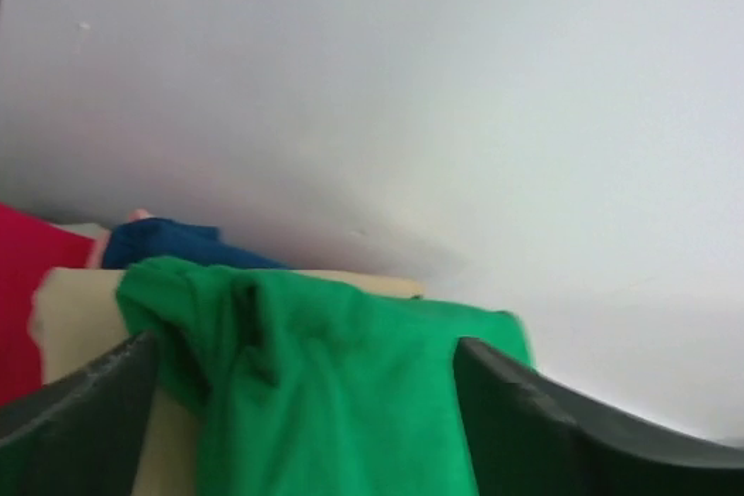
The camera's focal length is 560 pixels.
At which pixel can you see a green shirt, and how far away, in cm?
(335, 454), 16 cm
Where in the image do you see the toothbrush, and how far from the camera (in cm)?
I can't see the toothbrush here.
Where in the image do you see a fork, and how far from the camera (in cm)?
I don't see the fork anywhere in the frame.
